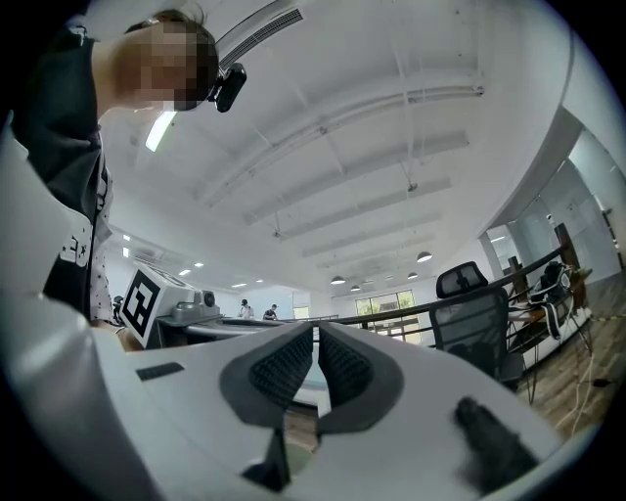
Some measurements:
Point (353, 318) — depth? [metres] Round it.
about 1.4 m
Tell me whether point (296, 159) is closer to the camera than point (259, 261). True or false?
true
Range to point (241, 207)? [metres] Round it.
about 3.3 m
